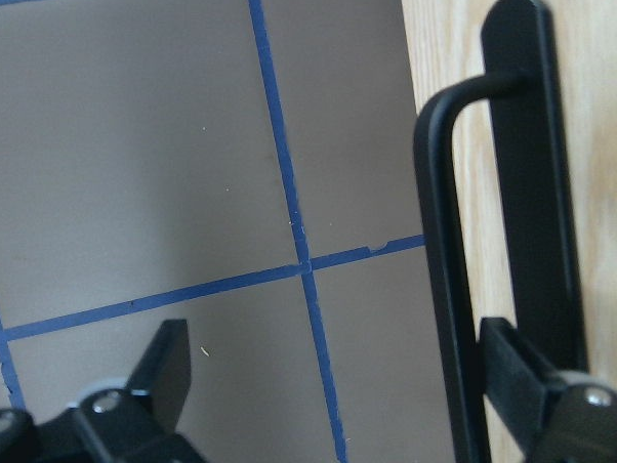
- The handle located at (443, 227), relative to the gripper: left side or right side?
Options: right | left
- right
